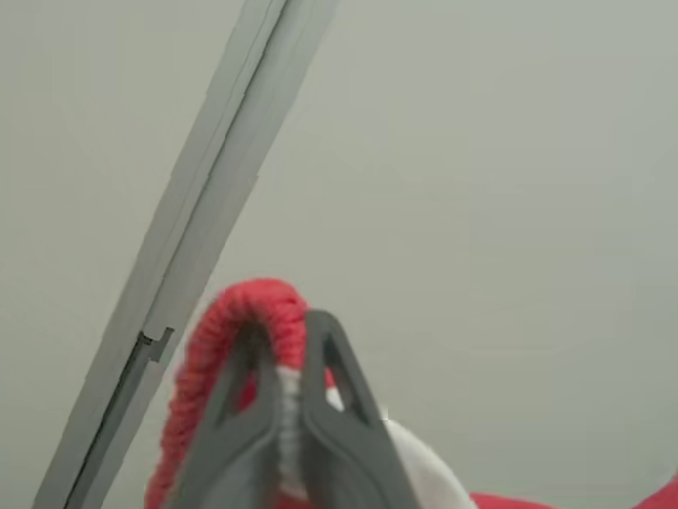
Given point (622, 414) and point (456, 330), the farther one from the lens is point (622, 414).
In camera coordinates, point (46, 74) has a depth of 41.5 centimetres.
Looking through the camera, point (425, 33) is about 55.5 centimetres away.
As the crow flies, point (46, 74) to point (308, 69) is 20.0 centimetres.
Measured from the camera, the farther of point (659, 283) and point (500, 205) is point (659, 283).
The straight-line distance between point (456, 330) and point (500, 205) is 14.6 centimetres.
